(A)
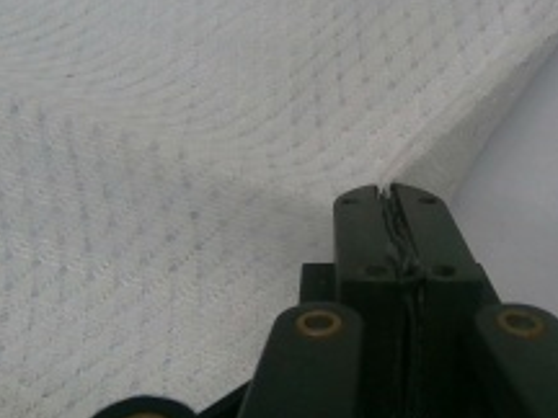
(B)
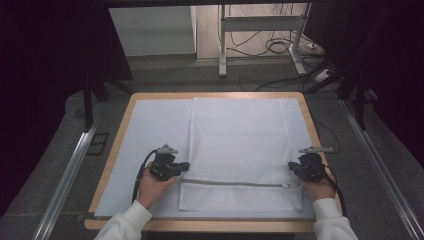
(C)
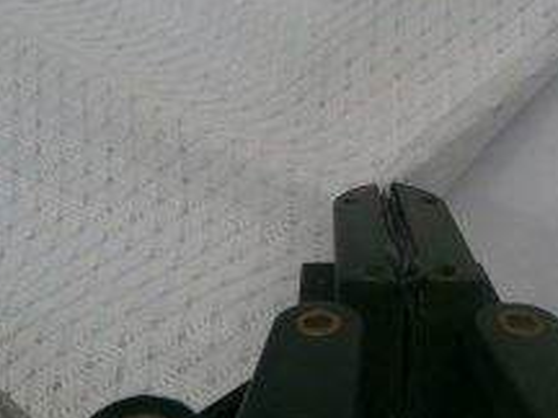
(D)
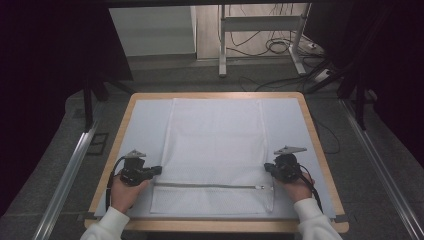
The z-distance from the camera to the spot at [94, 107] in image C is 141 millimetres.
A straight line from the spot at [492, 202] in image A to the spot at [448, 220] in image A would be 42 millimetres long.
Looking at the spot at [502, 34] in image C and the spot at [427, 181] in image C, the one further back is the spot at [502, 34] in image C.
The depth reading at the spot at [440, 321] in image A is 75 millimetres.
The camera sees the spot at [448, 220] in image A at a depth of 89 millimetres.
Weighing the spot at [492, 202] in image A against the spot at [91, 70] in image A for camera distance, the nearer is the spot at [492, 202] in image A.
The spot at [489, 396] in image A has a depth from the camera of 64 millimetres.
